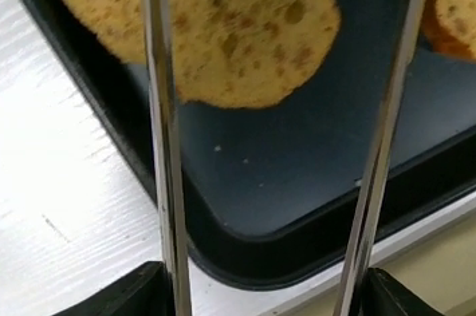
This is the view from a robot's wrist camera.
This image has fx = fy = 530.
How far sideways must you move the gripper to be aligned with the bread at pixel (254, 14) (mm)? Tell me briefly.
Roughly 5mm to the left for the bread at pixel (254, 14).
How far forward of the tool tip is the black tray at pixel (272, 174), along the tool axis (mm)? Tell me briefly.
The black tray is 86mm ahead.
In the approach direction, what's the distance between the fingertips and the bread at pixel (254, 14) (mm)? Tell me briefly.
It's 87mm.
